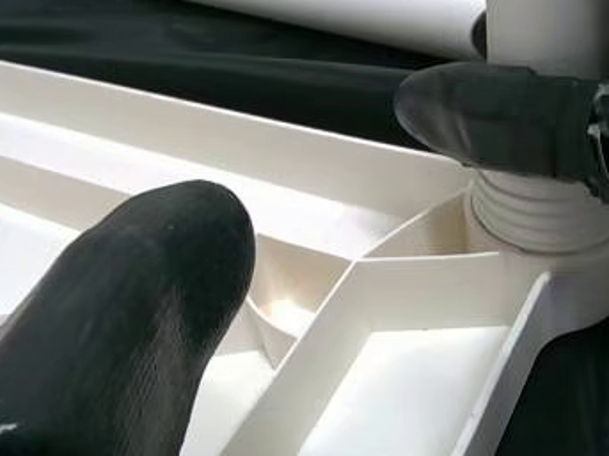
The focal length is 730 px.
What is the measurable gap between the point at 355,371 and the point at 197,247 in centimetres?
11.8

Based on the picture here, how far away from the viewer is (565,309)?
200mm

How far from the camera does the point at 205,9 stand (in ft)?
1.408

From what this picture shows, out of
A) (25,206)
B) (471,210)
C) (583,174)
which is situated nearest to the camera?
(583,174)

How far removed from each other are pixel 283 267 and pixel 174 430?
0.129 m

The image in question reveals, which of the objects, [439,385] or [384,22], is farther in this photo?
[384,22]

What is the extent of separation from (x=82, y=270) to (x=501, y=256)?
14.1cm

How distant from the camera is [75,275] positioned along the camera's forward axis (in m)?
0.072

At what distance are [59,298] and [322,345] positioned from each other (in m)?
0.121

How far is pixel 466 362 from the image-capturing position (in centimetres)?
19.3

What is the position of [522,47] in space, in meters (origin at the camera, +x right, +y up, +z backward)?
(0.052, 0.043, -0.164)

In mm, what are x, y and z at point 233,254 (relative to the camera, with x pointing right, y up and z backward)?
(-9, -3, -95)

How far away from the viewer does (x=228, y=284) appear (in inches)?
3.65

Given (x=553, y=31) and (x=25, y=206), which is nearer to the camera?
(x=553, y=31)

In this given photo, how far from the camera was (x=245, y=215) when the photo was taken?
4.01 inches

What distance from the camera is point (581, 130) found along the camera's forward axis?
142mm

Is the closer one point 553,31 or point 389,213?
point 553,31

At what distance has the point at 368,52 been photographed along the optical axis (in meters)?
0.340

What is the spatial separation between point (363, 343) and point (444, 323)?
0.077 feet

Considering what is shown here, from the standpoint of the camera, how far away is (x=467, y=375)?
0.624ft

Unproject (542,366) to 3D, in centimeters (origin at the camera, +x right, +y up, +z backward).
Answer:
(6.9, -4.0, -20.3)

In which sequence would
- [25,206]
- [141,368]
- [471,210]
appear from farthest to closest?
[25,206] > [471,210] > [141,368]
